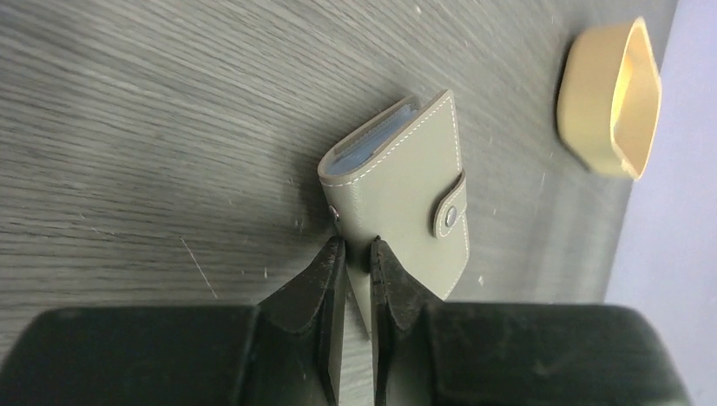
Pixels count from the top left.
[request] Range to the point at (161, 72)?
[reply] 0.105 metres.
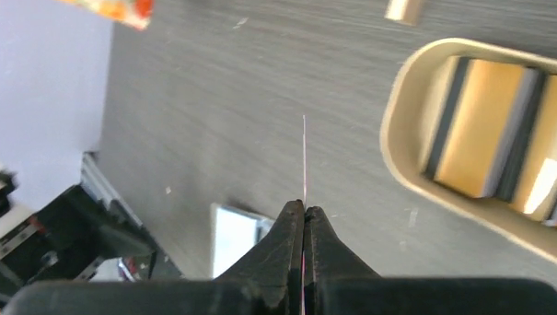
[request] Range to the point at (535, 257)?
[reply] 0.244 metres.
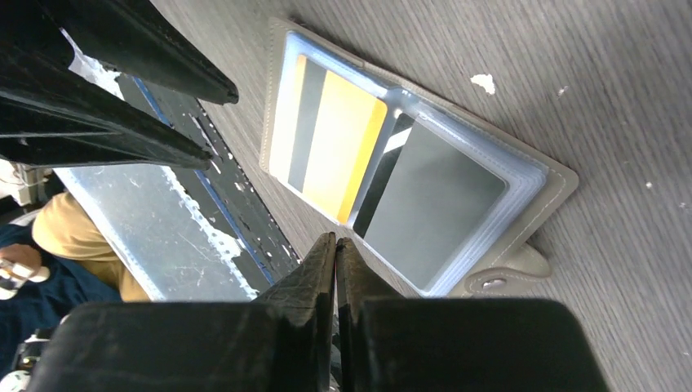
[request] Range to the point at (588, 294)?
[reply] 0.156 metres.
